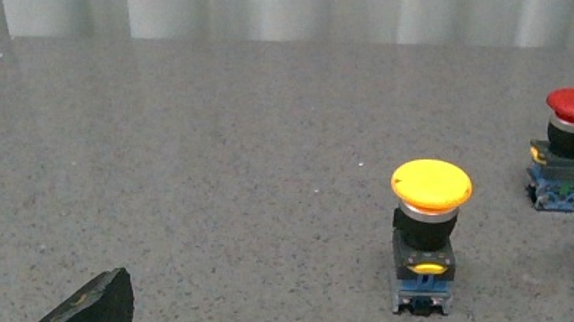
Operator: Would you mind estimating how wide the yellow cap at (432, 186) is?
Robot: 3.8 cm
